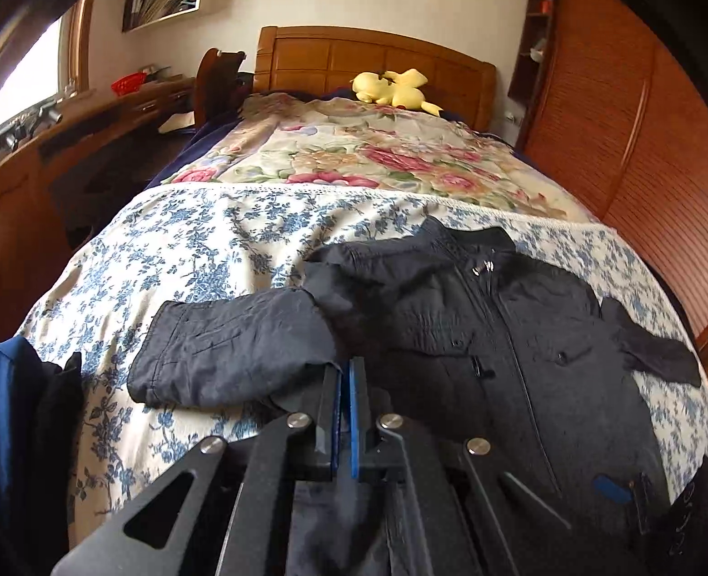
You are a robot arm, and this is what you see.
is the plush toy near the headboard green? No, the plush toy near the headboard is yellow.
Between the surface at column 372, row 225 and the flowered quilt located at column 374, row 154, which is at greater depth? the flowered quilt located at column 374, row 154
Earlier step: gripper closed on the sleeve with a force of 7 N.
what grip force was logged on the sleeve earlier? 7 N
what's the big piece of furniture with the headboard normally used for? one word Sleeping
I'd like the distance from the camera to the surface at column 481, row 421. 23.0 centimetres
Tell which is farther away: the surface at column 498, row 114 or the surface at column 399, row 157. the surface at column 498, row 114
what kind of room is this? a bedroom
What is the distance between the surface at column 503, row 285 and the flowered quilt located at column 374, row 154, measured point to point? 57.1 centimetres
